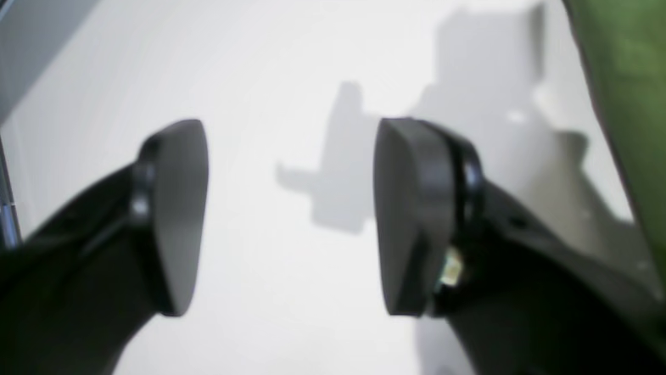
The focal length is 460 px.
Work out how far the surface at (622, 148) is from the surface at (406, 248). 14.8cm
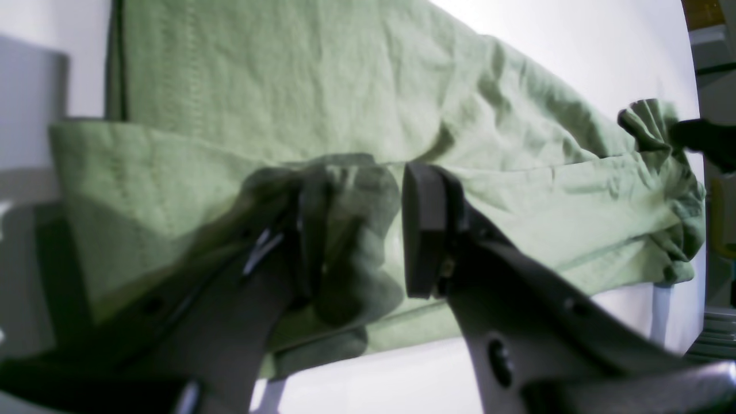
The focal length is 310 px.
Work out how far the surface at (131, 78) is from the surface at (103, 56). 1.2cm
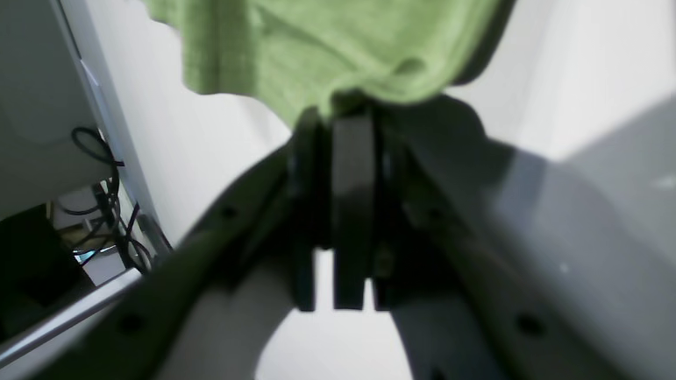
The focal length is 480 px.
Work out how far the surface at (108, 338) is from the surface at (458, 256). 5.1cm
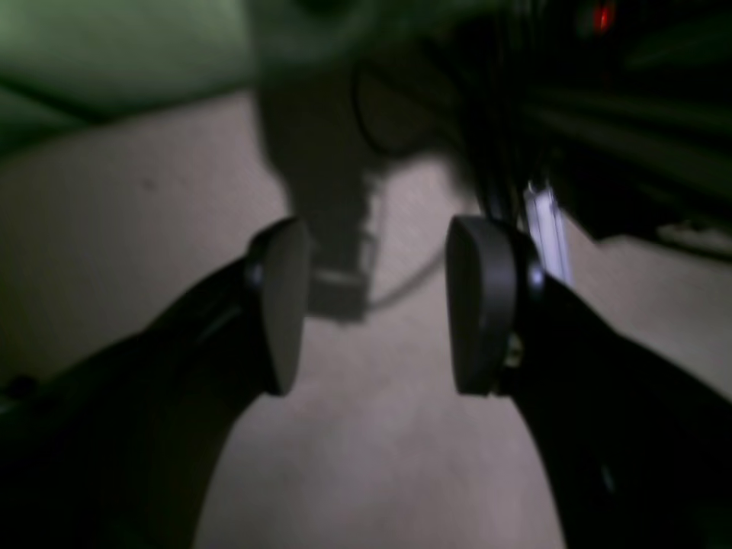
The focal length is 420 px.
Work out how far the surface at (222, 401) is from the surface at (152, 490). 2.3cm
